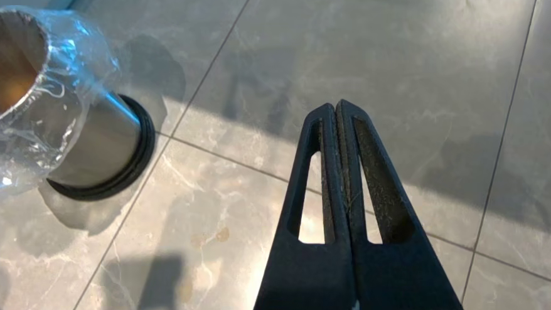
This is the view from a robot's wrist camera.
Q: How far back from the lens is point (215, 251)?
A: 717 millimetres
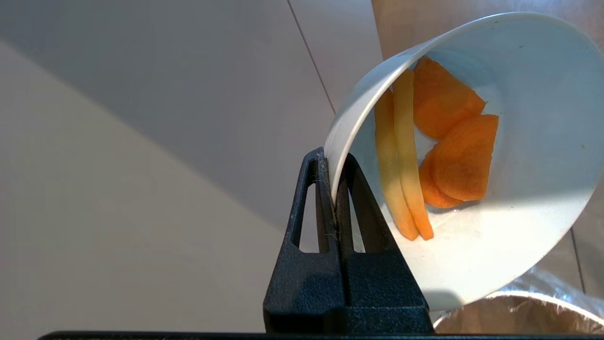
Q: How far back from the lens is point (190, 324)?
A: 204 millimetres
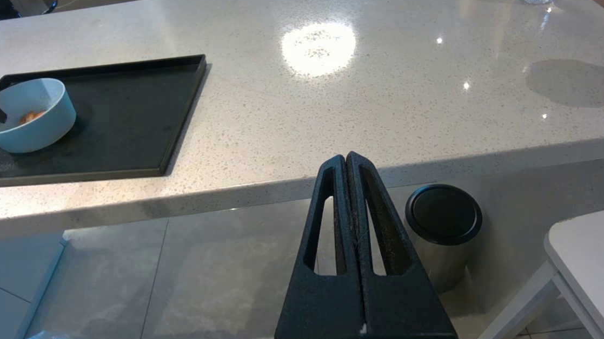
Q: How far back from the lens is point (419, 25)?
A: 562 millimetres
